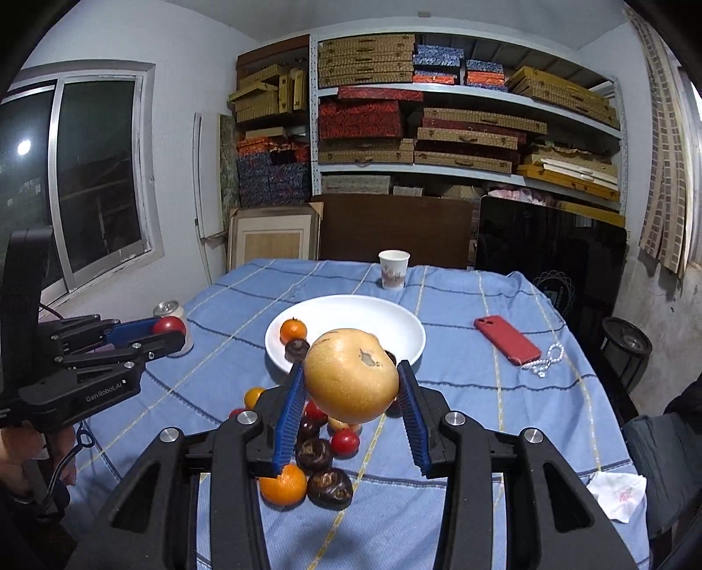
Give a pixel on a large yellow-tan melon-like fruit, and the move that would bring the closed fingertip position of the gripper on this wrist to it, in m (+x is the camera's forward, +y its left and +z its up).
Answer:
(351, 375), offset (-0.031, 0.002, 0.008)

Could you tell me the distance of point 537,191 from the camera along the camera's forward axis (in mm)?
1158

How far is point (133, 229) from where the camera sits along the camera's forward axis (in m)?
1.06

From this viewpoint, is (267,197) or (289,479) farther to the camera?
(267,197)

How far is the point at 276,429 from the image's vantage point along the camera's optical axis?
0.07m

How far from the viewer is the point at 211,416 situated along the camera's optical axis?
0.992 feet

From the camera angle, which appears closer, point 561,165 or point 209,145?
point 561,165

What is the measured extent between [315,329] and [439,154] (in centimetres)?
118.8

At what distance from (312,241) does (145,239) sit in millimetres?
976

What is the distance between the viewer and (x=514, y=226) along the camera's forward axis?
44.44 inches

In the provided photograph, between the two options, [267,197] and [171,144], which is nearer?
[171,144]

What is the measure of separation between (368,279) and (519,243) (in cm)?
93.7

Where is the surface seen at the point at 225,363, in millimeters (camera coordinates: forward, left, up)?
(405, 212, -106)

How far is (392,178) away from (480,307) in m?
1.08

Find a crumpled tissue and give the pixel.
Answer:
(617, 493)

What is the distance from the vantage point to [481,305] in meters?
0.57

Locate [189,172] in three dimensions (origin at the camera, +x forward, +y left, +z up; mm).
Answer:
(1254, 961, 744)

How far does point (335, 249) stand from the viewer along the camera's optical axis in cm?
149.9

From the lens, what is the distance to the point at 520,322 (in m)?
0.49
